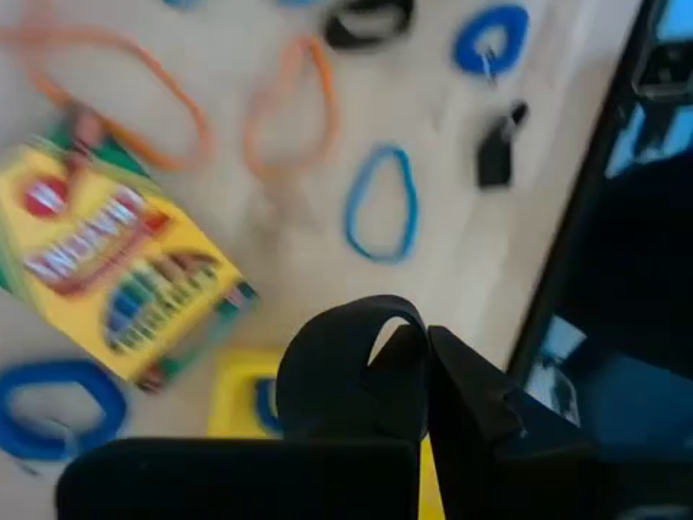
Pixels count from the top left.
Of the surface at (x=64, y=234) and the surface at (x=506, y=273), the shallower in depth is the surface at (x=64, y=234).
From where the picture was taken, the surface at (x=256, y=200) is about 24.0 cm away.
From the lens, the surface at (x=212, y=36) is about 21.7 cm away.
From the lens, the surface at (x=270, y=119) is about 23.6 cm away.
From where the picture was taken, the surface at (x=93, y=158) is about 19.5 cm away.
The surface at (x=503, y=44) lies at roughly 29.4 cm from the camera.
